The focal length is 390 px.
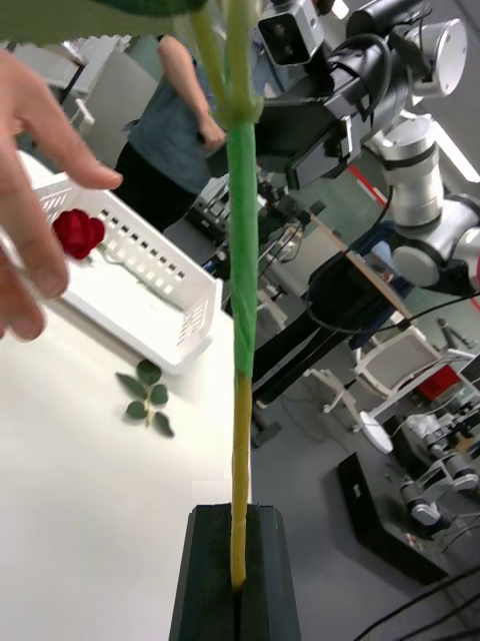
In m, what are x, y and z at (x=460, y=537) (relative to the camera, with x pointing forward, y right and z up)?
(3.083, 1.770, -1.723)

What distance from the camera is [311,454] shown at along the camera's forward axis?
2.597m

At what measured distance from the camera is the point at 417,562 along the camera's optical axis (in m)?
2.316

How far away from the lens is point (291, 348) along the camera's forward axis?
2.554m

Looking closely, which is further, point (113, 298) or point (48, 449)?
point (113, 298)

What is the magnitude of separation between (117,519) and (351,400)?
11.557ft

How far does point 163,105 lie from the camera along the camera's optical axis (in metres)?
1.379

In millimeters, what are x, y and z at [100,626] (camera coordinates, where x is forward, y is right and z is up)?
(346, -123, -273)

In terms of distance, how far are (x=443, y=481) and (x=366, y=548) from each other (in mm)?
632

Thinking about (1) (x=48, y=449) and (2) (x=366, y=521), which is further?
(2) (x=366, y=521)

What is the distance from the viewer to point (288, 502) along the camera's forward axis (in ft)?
6.719

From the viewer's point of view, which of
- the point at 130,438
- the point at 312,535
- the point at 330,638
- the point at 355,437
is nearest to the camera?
the point at 130,438

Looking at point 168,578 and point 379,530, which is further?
point 379,530

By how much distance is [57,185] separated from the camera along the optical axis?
0.647 meters

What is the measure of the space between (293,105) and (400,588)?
2.703 metres

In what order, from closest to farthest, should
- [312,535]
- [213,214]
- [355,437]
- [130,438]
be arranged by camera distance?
[130,438]
[312,535]
[355,437]
[213,214]

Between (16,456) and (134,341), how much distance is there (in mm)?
263

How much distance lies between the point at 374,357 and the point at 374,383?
0.786 ft

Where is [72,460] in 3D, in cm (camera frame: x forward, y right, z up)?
(44.3, -18.8, -15.9)

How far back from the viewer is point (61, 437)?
1.487 ft

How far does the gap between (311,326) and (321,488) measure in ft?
3.263

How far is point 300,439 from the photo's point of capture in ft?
8.669

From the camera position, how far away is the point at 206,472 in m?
0.589
